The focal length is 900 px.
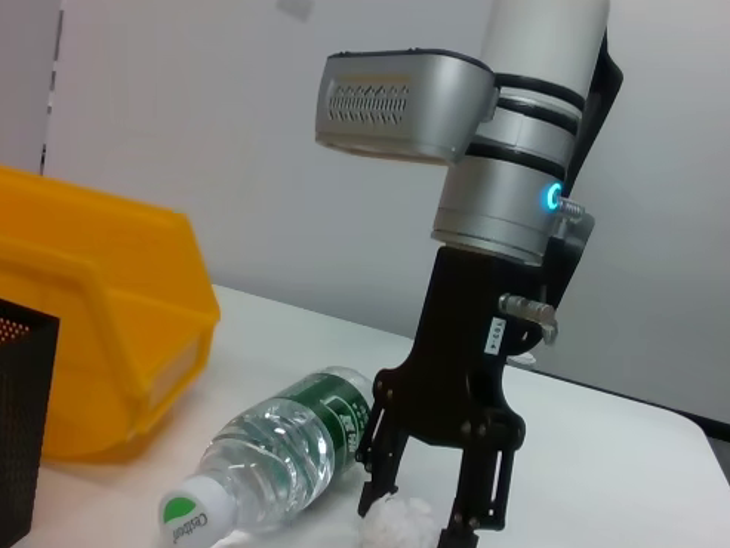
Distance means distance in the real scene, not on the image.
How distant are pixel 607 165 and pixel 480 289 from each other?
2275mm

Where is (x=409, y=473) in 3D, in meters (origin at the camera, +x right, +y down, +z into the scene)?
(0.028, 0.125, 0.566)

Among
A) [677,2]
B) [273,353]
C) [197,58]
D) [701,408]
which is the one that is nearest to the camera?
[273,353]

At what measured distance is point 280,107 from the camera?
0.817m

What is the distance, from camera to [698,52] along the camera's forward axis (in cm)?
247.4

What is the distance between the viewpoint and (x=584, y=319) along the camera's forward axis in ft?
8.950

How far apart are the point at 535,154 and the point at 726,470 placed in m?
2.569

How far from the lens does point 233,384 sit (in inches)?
24.86

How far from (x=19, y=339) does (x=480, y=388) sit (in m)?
0.206

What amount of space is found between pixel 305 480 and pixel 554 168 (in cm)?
19.7

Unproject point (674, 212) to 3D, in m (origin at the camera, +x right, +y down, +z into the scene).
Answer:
(0.882, -0.175, 2.607)

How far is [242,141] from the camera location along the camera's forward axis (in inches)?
32.62

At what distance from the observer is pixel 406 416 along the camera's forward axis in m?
0.439

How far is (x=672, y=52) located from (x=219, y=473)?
234.8 centimetres

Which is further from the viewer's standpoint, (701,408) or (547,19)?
(701,408)

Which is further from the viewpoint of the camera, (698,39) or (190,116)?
(698,39)

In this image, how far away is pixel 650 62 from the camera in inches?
98.08

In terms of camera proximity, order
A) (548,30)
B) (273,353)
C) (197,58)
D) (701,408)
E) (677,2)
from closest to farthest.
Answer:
1. (548,30)
2. (273,353)
3. (197,58)
4. (677,2)
5. (701,408)

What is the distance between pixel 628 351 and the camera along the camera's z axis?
2749 mm

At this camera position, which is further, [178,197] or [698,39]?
[698,39]

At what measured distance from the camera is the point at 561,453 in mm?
645

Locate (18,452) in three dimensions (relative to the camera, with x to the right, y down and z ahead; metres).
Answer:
(-0.150, 0.078, 0.391)
